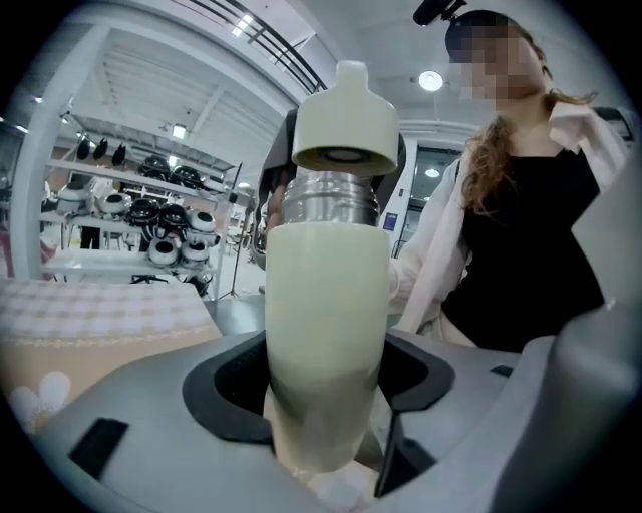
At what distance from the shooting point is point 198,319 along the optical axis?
0.290 m

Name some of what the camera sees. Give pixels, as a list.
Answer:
- pale cream bottle (326,330)

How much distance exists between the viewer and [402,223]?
350.2 centimetres

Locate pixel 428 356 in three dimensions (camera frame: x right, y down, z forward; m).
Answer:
(0.068, 0.065, 0.075)

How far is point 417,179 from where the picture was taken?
352.7 cm

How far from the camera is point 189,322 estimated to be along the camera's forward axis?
26.7 centimetres

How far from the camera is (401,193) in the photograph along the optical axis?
3461mm

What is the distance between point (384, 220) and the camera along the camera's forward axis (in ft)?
11.998

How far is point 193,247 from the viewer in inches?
51.58

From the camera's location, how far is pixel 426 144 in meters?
3.183

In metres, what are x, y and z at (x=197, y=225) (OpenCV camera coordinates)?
(-1.289, -0.313, 1.289)

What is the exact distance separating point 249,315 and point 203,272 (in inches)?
27.40
